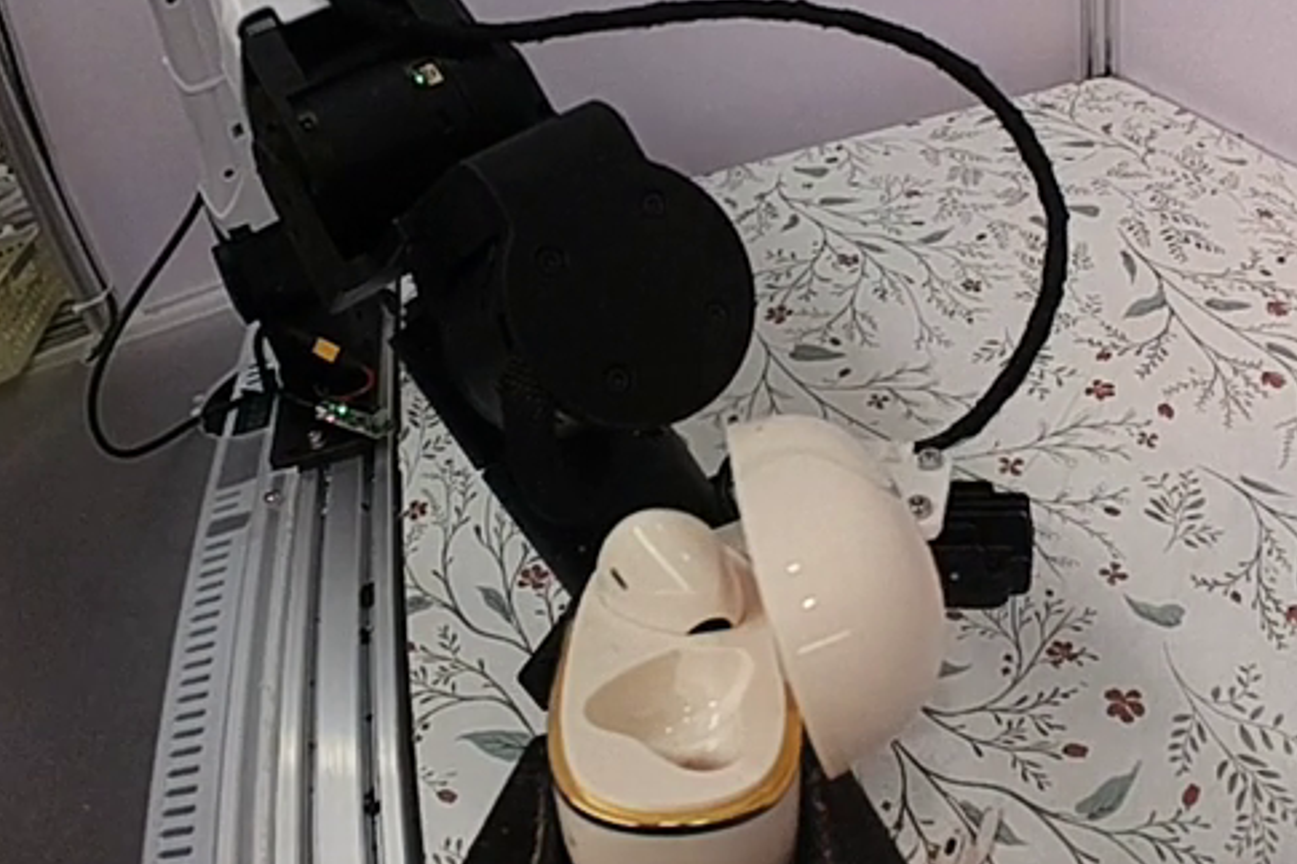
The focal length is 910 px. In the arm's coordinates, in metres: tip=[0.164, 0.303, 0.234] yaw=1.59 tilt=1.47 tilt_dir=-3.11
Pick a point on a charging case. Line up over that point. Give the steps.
Charging case: at (672, 739)
Where the gripper would land: (680, 772)
Offset right in the picture ≈ 0.003 m
Offset up in the picture ≈ -0.009 m (measured parallel to the ground, though from here the point appears above the landing spot)
Picture right, in the arm's axes = (cos(yaw), sin(yaw)) = (cos(1.59), sin(1.59)) = (-0.019, 1.000)
Picture up, in the arm's axes = (-sin(yaw), cos(yaw)) = (-1.000, -0.019)
Move = offset right × picture right + offset up × picture up = 0.003 × (-0.019, 1.000) + (-0.009) × (-1.000, -0.019) = (0.009, 0.003) m
Target = tip + move = (0.164, 0.303) + (0.009, 0.003) = (0.173, 0.306) m
Length of the move = √(0.009² + 0.003²) = 0.009 m
Lined up before the move (within 0.02 m)? 0.009 < 0.02, so yes
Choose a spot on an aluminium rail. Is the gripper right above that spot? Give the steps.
Aluminium rail: at (306, 686)
Where the gripper would land: (680, 772)
Offset right in the picture ≈ -0.212 m
Offset up in the picture ≈ 0.184 m
Picture right, in the arm's axes = (cos(yaw), sin(yaw)) = (cos(1.59), sin(1.59)) = (-0.019, 1.000)
Picture up, in the arm's axes = (-sin(yaw), cos(yaw)) = (-1.000, -0.019)
Move = offset right × picture right + offset up × picture up = -0.212 × (-0.019, 1.000) + 0.184 × (-1.000, -0.019) = (-0.180, -0.215) m
Target = tip + move = (0.164, 0.303) + (-0.180, -0.215) = (-0.016, 0.088) m
Length of the move = √((-0.180)² + (-0.215)²) = 0.280 m
Lined up (within 0.02 m)? 0.280 ≥ 0.02, so no
